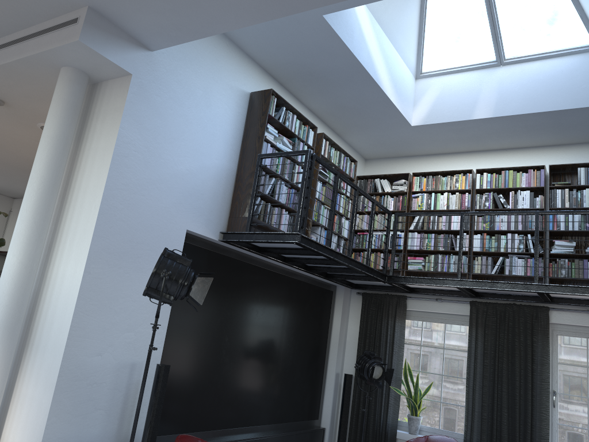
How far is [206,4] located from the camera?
12.3 ft

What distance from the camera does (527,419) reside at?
592 cm

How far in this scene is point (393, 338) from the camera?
7080mm

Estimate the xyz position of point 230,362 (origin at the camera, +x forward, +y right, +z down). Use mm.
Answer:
(5467, -688, 1734)

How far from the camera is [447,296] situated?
695 cm

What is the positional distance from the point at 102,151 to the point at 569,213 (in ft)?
15.9

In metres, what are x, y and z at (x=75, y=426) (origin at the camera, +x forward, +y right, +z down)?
(3.78, -1.62, 1.68)

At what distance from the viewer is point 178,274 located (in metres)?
3.66

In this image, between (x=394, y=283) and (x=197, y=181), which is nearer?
(x=197, y=181)

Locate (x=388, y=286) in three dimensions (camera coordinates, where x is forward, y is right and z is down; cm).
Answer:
(735, 136, 124)

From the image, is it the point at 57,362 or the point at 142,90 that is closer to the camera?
the point at 57,362

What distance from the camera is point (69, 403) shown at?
375 cm

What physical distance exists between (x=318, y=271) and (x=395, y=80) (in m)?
2.58

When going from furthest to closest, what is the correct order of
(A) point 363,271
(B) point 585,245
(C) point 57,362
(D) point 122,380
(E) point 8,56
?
(B) point 585,245
(A) point 363,271
(E) point 8,56
(D) point 122,380
(C) point 57,362

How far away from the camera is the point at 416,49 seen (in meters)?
6.66

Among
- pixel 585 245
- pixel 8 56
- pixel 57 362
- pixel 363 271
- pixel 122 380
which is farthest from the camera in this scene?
pixel 585 245

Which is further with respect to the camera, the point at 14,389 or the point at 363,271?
the point at 363,271

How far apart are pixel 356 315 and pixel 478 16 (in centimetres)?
437

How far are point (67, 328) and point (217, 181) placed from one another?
2027 mm

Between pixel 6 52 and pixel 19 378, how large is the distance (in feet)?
9.10

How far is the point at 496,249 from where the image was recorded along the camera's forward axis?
21.5ft

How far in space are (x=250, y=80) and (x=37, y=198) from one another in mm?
2639

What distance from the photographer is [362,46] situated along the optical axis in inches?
218
